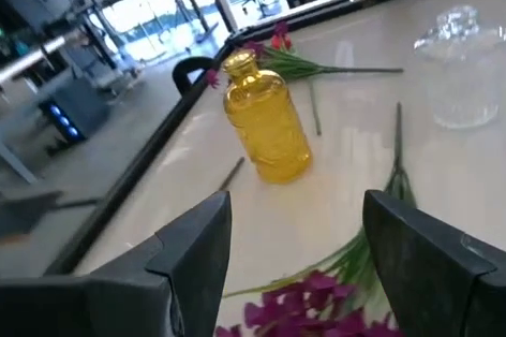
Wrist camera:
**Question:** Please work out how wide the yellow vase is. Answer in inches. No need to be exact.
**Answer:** Approximately 2 inches.

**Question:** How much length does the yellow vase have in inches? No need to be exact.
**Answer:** Approximately 5 inches.

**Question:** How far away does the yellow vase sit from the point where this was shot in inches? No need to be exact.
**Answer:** Approximately 12 inches.

